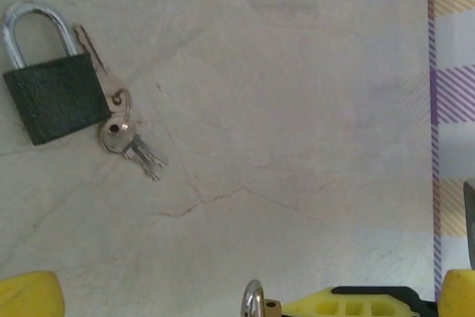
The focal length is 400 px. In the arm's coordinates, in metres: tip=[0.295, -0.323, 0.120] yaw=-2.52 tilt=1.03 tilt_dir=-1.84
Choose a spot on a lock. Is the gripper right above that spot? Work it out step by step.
Lock: pixel (58, 97)
Spot straight below the gripper: (47, 253)
Error right in the picture ~ -0.006 m (measured parallel to the ground, though from here the point appears right of the landing spot)
Error up in the picture ~ 0.059 m
Picture right, in the arm's axes = (cos(yaw), sin(yaw)) = (cos(-2.52), sin(-2.52)) = (-0.813, -0.582)
Picture up, in the arm's axes = (-sin(yaw), cos(yaw)) = (0.582, -0.813)
Move = error right * picture right + error up * picture up = -0.006 * (-0.813, -0.582) + 0.059 * (0.582, -0.813) = (0.039, -0.044) m
Goal = tip + move = (0.295, -0.323) + (0.039, -0.044) = (0.334, -0.367) m
Length of the move = sqrt(0.039**2 + (-0.044)**2) = 0.059 m
Lined up (within 0.02 m)? 0.059 >= 0.02, so no
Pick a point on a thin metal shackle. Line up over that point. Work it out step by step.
Thin metal shackle: pixel (21, 8)
Spot straight below the gripper: (47, 253)
Error right in the picture ~ -0.016 m
Error up in the picture ~ 0.093 m
Picture right, in the arm's axes = (cos(yaw), sin(yaw)) = (cos(-2.52), sin(-2.52)) = (-0.813, -0.582)
Picture up, in the arm's axes = (-sin(yaw), cos(yaw)) = (0.582, -0.813)
Move = error right * picture right + error up * picture up = -0.016 * (-0.813, -0.582) + 0.093 * (0.582, -0.813) = (0.067, -0.066) m
Goal = tip + move = (0.295, -0.323) + (0.067, -0.066) = (0.362, -0.389) m
Length of the move = sqrt(0.067**2 + (-0.066)**2) = 0.094 m
Lined up already (within 0.02 m)? 0.094 >= 0.02, so no
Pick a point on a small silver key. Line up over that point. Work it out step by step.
Small silver key: pixel (119, 137)
Spot straight below the gripper: (47, 253)
Error right in the picture ~ 0.027 m
Error up in the picture ~ 0.048 m
Picture right, in the arm's axes = (cos(yaw), sin(yaw)) = (cos(-2.52), sin(-2.52)) = (-0.813, -0.582)
Picture up, in the arm's axes = (-sin(yaw), cos(yaw)) = (0.582, -0.813)
Move = error right * picture right + error up * picture up = 0.027 * (-0.813, -0.582) + 0.048 * (0.582, -0.813) = (0.006, -0.055) m
Goal = tip + move = (0.295, -0.323) + (0.006, -0.055) = (0.301, -0.378) m
Length of the move = sqrt(0.006**2 + (-0.055)**2) = 0.055 m
Lined up already (within 0.02 m)? 0.055 >= 0.02, so no
